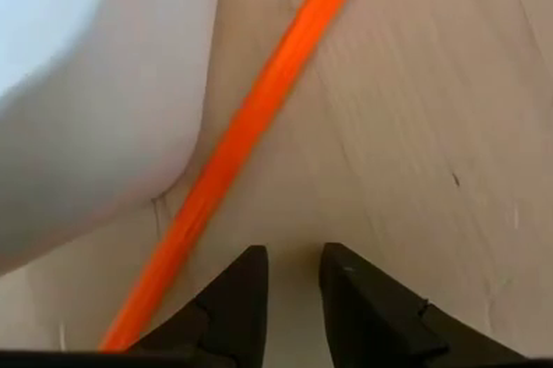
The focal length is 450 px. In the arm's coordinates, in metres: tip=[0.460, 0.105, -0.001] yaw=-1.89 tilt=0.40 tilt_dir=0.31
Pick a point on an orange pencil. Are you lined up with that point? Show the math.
Orange pencil: pixel (261, 103)
Going straight down, the gripper lands at: (297, 264)
Error right in the picture ≈ -0.007 m
Error up in the picture ≈ 0.039 m
Picture right, in the arm's axes = (cos(yaw), sin(yaw)) = (cos(-1.89), sin(-1.89)) = (-0.314, -0.949)
Picture up, in the arm's axes = (-sin(yaw), cos(yaw)) = (0.949, -0.314)
Move = error right × picture right + error up × picture up = -0.007 × (-0.314, -0.949) + 0.039 × (0.949, -0.314) = (0.039, -0.006) m
Target = tip + move = (0.460, 0.105) + (0.039, -0.006) = (0.499, 0.099) m
Length of the move = √(0.039² + (-0.006)²) = 0.039 m
Lined up (within 0.02 m)? 0.039 ≥ 0.02, so no
